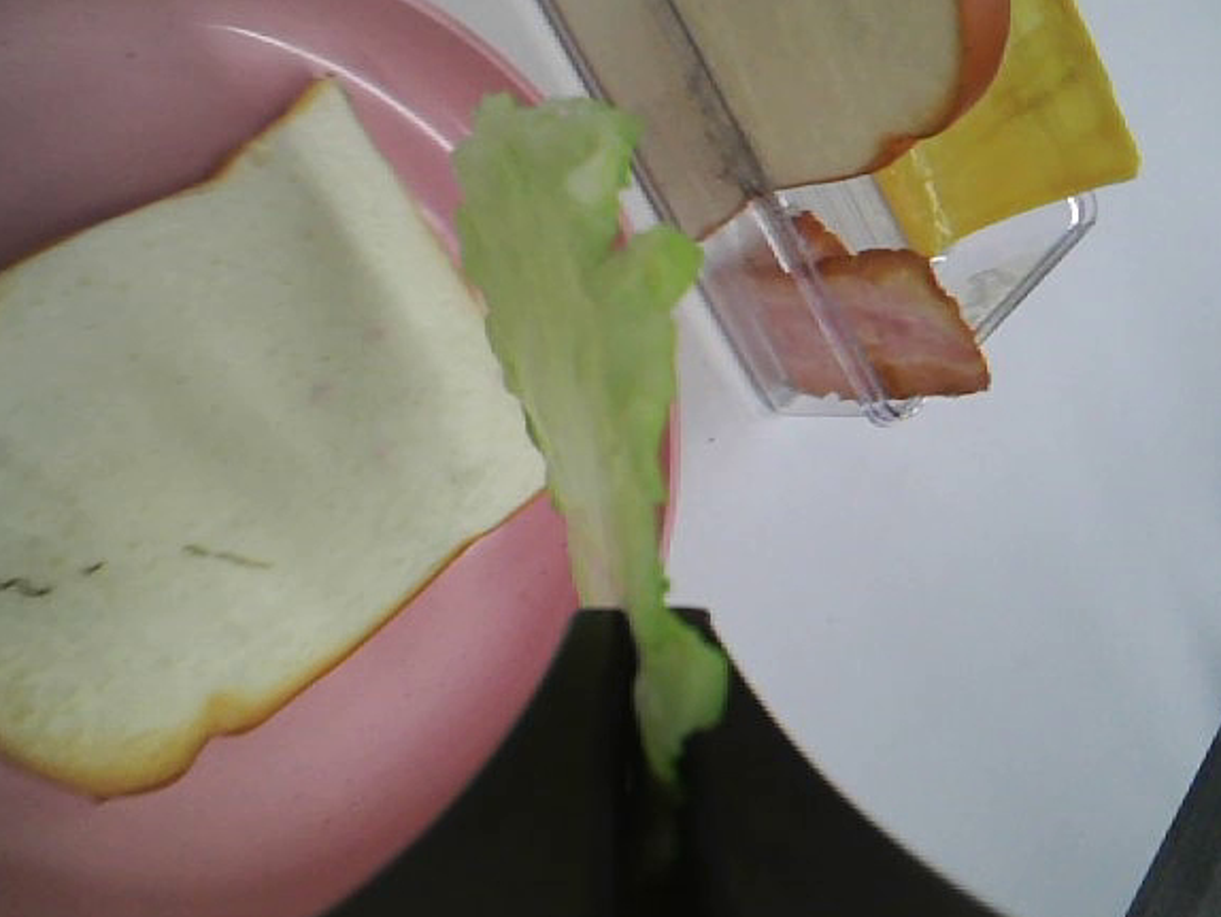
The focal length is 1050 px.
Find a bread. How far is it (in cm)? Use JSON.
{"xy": [237, 413], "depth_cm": 21.9}
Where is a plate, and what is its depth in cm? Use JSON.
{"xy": [118, 67], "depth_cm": 23.0}
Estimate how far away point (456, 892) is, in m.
0.067
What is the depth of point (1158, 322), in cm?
47.0
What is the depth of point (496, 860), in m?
0.071
